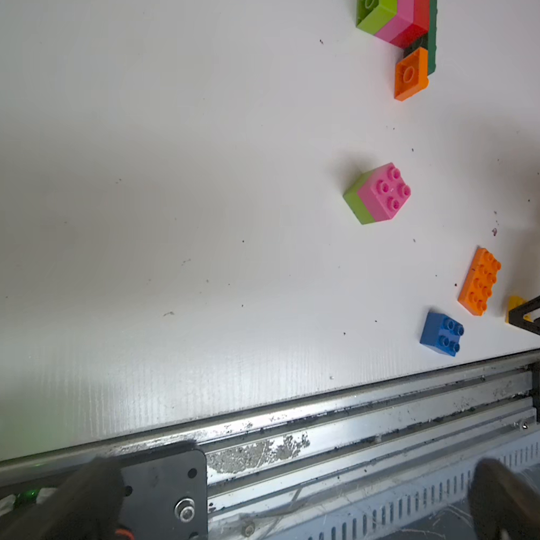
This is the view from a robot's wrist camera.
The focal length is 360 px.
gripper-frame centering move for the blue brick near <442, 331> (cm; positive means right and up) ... [+14.3, -11.4]
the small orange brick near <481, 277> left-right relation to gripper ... right
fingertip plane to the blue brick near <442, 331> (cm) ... 22.1
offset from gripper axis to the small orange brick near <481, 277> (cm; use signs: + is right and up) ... [+20.2, -9.0]
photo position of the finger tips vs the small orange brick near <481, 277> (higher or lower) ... lower
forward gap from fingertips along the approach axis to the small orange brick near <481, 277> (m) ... 0.280
